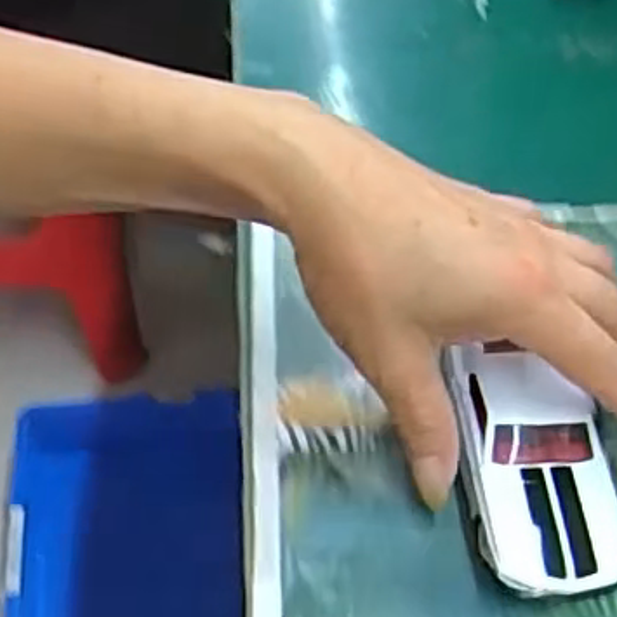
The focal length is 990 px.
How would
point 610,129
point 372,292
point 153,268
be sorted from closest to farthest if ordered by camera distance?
1. point 372,292
2. point 610,129
3. point 153,268

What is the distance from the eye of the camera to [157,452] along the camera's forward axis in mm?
1256

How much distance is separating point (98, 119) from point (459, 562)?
0.674 ft

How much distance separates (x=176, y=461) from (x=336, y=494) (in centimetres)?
89.2

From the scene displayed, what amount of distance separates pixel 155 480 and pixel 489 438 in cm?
93.0

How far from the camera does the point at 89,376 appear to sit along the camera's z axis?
1.27 m

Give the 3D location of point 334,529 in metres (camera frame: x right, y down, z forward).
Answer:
(0.010, 0.083, 0.376)

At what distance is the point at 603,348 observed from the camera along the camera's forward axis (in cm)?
33.7

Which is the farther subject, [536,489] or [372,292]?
[536,489]

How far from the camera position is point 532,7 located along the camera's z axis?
0.64m

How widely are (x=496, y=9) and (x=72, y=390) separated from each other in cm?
80.2

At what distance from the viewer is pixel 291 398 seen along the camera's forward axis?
413 millimetres

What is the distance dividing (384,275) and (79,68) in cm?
12.6

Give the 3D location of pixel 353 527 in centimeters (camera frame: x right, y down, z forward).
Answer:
(1.7, 8.3, 37.8)

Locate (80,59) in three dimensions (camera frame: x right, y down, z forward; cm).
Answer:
(-7.9, -8.6, 34.5)

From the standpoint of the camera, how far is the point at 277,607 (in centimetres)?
35.4

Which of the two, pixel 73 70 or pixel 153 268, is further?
pixel 153 268

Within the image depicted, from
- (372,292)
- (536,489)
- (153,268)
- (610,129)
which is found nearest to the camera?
(372,292)

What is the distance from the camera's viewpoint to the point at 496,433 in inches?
14.71

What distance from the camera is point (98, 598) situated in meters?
1.22

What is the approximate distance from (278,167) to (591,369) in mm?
129

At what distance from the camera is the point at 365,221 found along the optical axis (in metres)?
0.32
